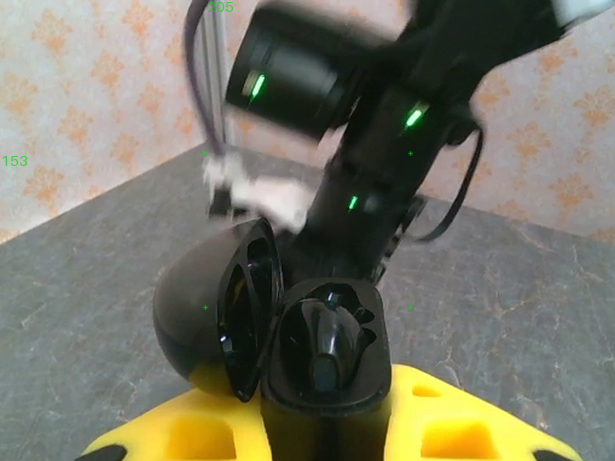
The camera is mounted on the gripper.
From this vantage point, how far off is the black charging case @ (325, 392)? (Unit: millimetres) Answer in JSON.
{"result_mm": 67}

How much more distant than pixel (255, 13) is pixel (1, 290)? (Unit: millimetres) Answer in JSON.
{"result_mm": 284}

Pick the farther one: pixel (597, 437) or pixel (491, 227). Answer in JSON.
{"result": "pixel (491, 227)"}

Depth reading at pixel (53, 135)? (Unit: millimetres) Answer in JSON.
{"result_mm": 650}

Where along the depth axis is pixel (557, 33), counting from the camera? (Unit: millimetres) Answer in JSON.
{"result_mm": 214}

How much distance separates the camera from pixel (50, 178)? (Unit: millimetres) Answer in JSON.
{"result_mm": 661}

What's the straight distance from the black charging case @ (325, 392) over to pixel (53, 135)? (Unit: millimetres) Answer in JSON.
{"result_mm": 695}

